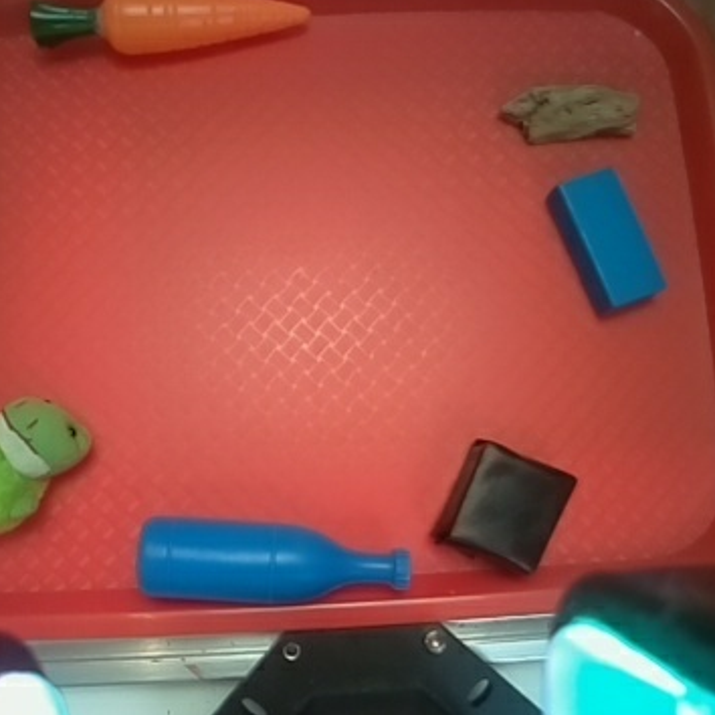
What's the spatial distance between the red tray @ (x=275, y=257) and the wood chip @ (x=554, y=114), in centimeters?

Measured point to point, the red tray @ (x=275, y=257) and the wood chip @ (x=554, y=114) are 16.1 centimeters apart.

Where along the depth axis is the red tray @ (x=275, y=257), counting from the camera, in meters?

From the lens, the red tray @ (x=275, y=257) is about 0.329 meters away.

